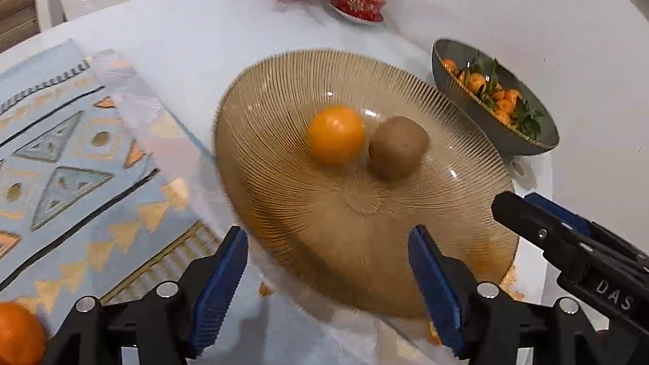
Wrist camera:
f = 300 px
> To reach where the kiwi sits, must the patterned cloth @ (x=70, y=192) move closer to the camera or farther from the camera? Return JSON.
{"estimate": "farther"}
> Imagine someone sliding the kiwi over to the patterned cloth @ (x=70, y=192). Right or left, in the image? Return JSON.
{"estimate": "left"}
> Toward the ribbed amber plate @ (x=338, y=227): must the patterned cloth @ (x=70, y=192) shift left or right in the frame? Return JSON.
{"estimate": "right"}
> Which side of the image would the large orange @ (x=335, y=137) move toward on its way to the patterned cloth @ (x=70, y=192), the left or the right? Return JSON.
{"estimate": "left"}
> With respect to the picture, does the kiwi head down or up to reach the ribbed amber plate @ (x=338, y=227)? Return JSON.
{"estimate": "down"}
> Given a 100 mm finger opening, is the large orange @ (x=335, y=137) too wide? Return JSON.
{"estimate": false}
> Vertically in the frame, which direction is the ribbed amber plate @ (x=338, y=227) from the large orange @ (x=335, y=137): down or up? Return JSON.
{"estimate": "down"}
